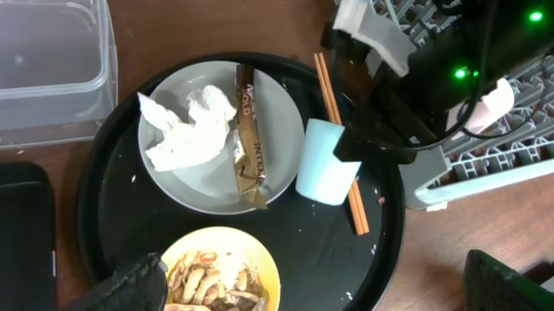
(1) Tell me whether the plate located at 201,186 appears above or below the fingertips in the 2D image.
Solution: Above
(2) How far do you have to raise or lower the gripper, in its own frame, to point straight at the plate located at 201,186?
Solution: Down 6 inches
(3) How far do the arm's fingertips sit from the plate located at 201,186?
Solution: Roughly 13 inches
